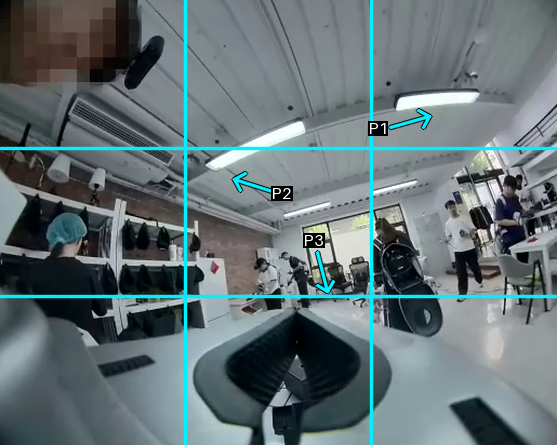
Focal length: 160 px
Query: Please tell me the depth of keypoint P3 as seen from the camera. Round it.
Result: 5.2 metres
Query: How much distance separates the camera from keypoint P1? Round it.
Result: 1.7 metres
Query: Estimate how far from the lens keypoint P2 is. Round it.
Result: 3.2 metres
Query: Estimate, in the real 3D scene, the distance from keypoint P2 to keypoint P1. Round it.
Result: 3.7 metres
